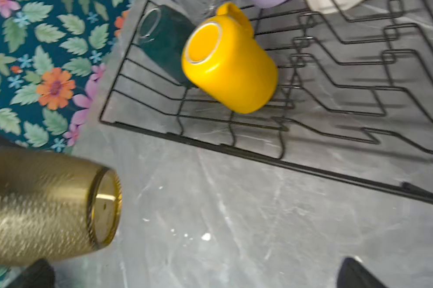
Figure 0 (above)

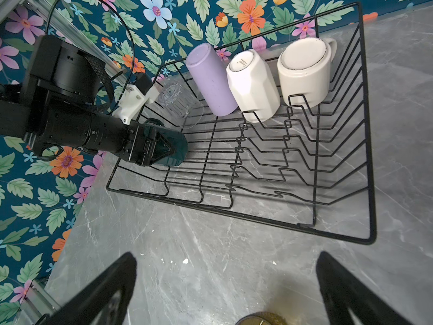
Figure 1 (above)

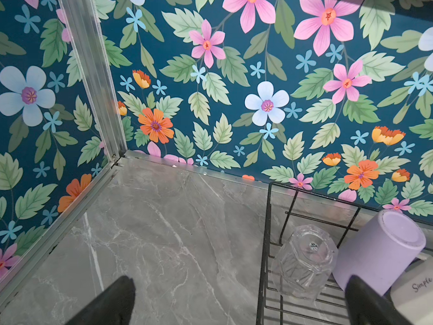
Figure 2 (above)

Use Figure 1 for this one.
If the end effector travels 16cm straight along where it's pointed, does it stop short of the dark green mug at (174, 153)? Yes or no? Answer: yes
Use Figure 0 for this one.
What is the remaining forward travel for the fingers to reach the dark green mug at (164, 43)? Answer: 32.4cm
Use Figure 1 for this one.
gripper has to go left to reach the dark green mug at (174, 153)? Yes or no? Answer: yes
